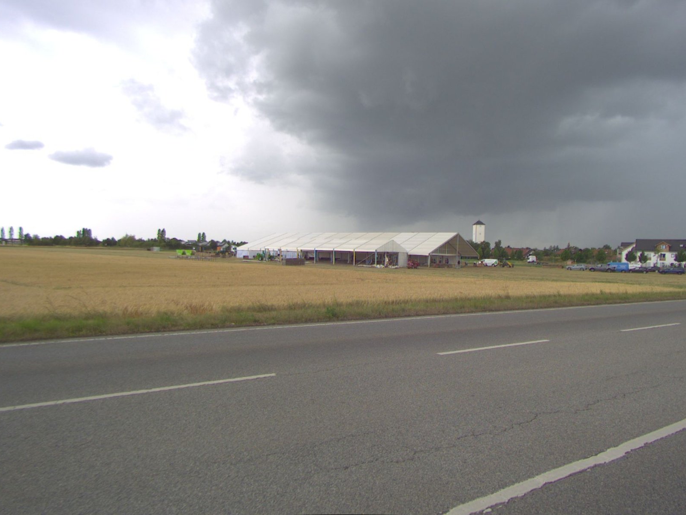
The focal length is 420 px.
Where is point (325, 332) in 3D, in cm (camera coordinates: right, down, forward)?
(-36, 148, 869)

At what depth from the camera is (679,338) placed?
8543mm

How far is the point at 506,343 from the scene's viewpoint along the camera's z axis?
7.72 meters

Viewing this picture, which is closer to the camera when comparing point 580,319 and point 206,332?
point 206,332

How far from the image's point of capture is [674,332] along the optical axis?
9.36 metres

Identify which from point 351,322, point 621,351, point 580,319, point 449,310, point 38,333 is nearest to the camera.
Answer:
point 621,351

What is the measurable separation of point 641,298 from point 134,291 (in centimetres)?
2132

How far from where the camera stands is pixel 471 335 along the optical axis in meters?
8.60

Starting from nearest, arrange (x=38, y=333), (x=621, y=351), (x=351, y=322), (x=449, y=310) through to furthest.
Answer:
(x=621, y=351) < (x=38, y=333) < (x=351, y=322) < (x=449, y=310)

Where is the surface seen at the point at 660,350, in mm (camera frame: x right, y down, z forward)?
(5546, 1562, 7304)

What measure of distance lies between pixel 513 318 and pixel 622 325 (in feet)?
8.17

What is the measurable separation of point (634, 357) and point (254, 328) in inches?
277

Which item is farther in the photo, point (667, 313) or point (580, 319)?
point (667, 313)

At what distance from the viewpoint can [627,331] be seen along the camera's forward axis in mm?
9349

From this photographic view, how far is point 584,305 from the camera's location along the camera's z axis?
15.1m

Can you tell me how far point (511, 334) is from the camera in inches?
339

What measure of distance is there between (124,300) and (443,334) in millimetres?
9797

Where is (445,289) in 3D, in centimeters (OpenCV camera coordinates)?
(473, 141, 1937)

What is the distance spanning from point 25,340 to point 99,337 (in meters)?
1.13

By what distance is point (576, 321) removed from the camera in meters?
10.8

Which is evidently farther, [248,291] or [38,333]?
[248,291]

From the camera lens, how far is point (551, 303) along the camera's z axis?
15.6 metres

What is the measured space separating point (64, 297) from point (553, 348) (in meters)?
13.9
